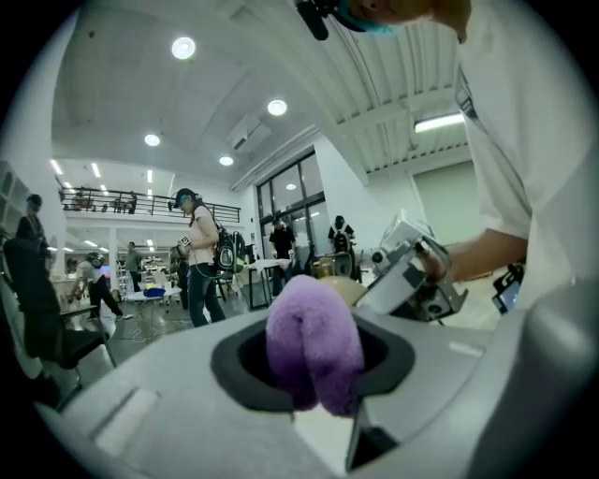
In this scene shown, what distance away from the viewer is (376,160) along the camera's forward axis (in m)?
2.650

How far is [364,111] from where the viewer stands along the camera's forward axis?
1.449 metres

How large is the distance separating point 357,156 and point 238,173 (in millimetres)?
5487

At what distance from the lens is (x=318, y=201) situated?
4418 mm

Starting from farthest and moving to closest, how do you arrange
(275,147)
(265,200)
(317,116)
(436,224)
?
(265,200) → (275,147) → (436,224) → (317,116)

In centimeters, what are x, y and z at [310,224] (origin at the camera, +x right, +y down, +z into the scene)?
(14.1, -36.1, 461.4)

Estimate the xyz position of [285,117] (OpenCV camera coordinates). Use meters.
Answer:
(-0.632, -3.732, 3.625)

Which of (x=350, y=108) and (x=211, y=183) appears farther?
(x=211, y=183)

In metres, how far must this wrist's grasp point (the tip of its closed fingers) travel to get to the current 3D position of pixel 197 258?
1.311

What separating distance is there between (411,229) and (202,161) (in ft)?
22.199

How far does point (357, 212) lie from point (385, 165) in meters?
1.338

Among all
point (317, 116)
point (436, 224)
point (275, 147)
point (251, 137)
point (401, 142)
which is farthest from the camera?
point (275, 147)

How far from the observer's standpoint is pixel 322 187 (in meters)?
4.314

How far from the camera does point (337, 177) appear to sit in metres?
3.687

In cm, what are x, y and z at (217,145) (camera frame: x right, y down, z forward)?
(-324.0, -332.2, 412.9)

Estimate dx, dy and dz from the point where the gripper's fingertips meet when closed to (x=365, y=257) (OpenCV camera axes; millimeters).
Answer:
(1381, 460, 3012)

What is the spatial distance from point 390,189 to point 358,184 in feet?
2.633

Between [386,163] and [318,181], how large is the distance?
2.154 meters

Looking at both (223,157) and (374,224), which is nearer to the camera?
(374,224)

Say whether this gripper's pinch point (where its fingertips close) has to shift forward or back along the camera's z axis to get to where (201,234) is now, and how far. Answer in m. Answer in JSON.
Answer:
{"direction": "forward", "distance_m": 0.911}

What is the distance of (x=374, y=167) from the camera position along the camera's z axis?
9.702ft

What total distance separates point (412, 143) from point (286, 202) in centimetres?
420.9

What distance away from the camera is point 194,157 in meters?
4.176

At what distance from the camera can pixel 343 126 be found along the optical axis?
66.05 inches

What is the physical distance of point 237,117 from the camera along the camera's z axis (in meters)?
3.335

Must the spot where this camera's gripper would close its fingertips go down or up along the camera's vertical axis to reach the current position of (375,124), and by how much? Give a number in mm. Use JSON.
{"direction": "up", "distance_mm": 1747}

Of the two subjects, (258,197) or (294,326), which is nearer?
(294,326)
